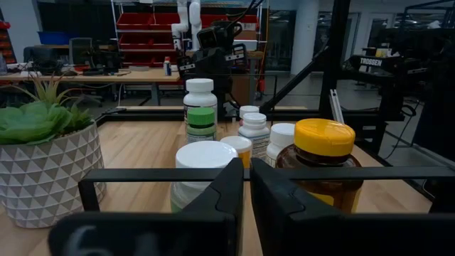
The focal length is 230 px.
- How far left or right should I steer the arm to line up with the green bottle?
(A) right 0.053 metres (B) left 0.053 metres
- B
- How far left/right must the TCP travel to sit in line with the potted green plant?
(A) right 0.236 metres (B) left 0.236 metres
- B
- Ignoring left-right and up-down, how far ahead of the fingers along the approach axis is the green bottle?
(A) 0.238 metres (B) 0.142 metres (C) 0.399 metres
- A
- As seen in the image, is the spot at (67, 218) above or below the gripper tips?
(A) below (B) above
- A
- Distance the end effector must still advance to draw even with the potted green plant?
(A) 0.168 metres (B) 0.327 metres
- A
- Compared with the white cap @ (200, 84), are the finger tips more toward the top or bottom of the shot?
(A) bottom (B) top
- A
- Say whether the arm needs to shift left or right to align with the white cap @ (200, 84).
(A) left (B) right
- A
